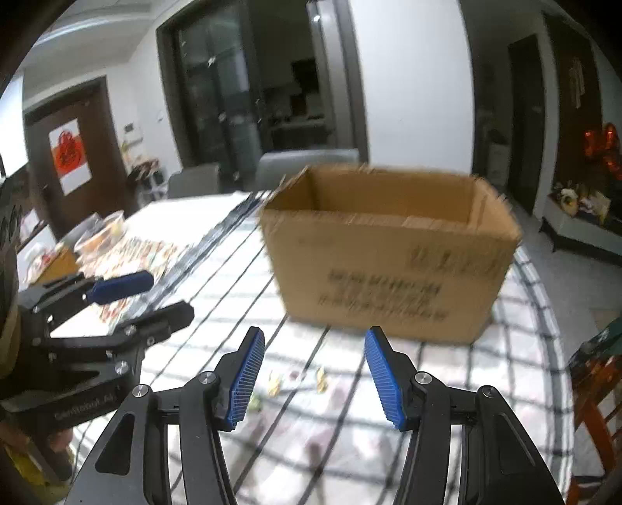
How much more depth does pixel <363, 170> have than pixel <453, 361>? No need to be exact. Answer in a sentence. From the camera, pixel <363, 170> is more distant than pixel <453, 361> by 7 cm.
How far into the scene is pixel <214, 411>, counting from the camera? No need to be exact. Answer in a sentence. From the viewpoint of this photo, pixel <214, 411> is 6 cm away.
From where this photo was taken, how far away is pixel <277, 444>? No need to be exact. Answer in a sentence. In camera coordinates, pixel <277, 444> has a depth of 18 cm.
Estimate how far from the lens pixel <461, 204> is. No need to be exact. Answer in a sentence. The camera is separated from pixel <461, 204> by 26 cm.
